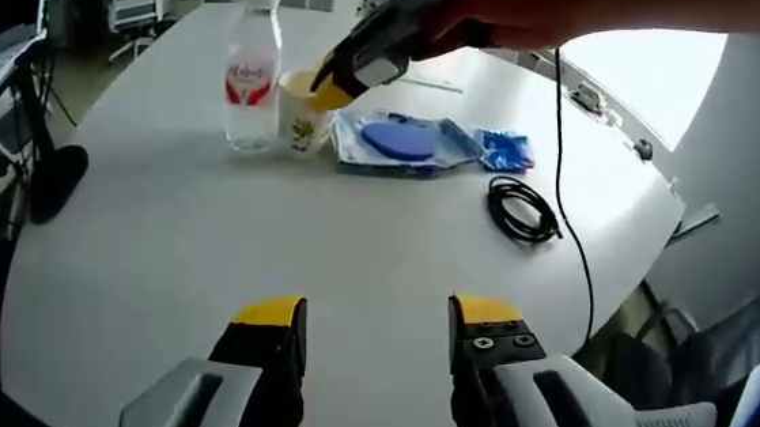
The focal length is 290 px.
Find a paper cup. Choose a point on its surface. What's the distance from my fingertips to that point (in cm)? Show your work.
Where the fingertips would meet: pixel (373, 284), depth ~ 12.4 cm
Paper cup: pixel (305, 128), depth ~ 28.0 cm
Ahead = object depth - fingertip depth = 28.0 - 12.4 = 15.6 cm
Right of the fingertips ~ -7.1 cm
Down from the fingertips ~ -9.6 cm
Distance = sqrt(ahead**2 + right**2 + down**2) = sqrt(15.6**2 + (-7.1)**2 + (-9.6)**2) = 19.6 cm
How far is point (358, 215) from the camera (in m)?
0.271
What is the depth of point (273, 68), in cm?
23.7
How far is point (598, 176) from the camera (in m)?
0.571
